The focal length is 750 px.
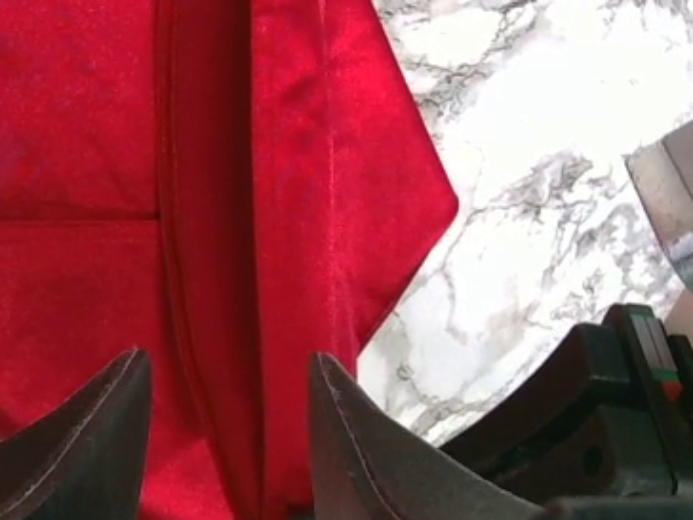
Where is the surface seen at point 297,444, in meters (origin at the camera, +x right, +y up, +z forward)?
(-0.016, -0.061, 0.246)

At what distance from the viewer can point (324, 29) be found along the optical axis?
299 mm

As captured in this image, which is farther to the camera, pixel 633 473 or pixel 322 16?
pixel 322 16

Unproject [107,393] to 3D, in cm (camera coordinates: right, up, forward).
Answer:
(-3.8, -2.1, 11.4)

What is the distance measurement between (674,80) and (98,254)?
1.536 ft

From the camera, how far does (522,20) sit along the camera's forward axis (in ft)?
1.34

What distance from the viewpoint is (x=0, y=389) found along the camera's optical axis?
0.22 metres

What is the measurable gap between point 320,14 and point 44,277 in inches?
5.85

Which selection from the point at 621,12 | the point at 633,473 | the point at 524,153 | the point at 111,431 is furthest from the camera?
the point at 621,12

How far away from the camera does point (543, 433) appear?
7.78 inches

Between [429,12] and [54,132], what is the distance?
19.5 centimetres

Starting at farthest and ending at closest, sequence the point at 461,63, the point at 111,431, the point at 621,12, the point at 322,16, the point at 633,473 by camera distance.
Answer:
1. the point at 621,12
2. the point at 461,63
3. the point at 322,16
4. the point at 633,473
5. the point at 111,431

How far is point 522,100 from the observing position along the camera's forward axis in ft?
1.40

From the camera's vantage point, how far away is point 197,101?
0.867ft

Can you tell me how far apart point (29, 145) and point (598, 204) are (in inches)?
15.60

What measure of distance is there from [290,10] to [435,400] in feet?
0.76

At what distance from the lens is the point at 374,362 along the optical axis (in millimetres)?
377

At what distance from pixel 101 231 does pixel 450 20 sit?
0.677ft

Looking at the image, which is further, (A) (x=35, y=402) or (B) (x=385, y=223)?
(B) (x=385, y=223)

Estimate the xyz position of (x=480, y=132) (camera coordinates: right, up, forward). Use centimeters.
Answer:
(6.9, 6.7, 40.3)

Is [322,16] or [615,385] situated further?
[322,16]

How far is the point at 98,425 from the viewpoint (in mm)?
99

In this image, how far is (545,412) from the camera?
19.8 cm
